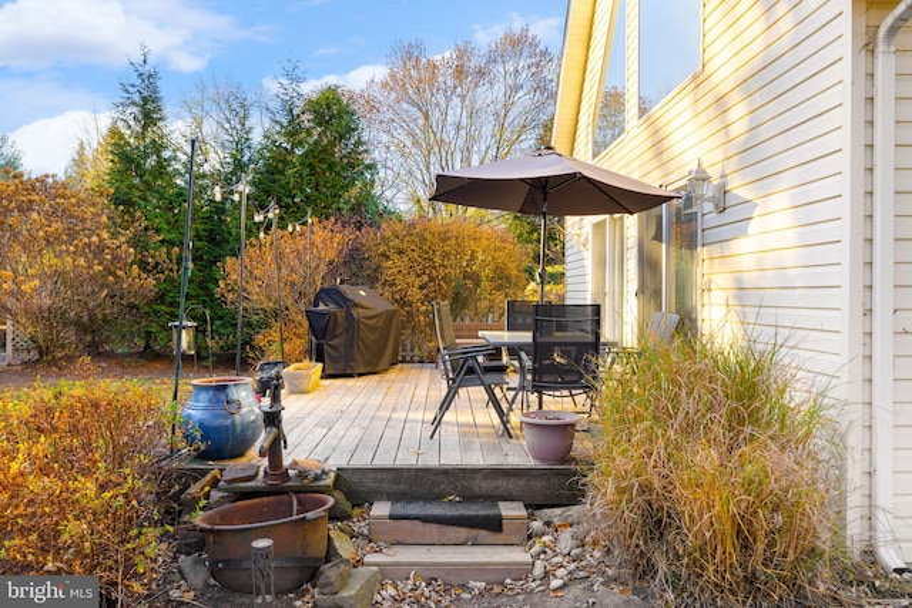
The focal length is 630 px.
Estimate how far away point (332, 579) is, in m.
2.851
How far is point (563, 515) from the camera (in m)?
3.514
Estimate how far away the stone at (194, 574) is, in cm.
298.6
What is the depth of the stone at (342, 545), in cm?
311.7
